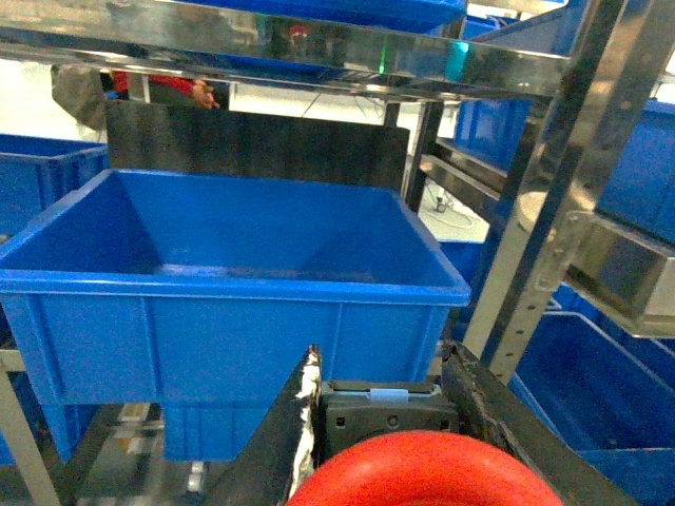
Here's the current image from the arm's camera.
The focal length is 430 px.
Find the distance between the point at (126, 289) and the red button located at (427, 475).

362 mm.

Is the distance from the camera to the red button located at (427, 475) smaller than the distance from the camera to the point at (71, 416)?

Yes.

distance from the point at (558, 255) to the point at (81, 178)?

944 mm.

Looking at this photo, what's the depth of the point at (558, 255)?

576 mm.

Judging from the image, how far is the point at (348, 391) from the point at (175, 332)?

363 mm.

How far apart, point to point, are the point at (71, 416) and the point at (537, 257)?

849 mm.

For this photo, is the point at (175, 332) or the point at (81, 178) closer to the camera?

The point at (175, 332).

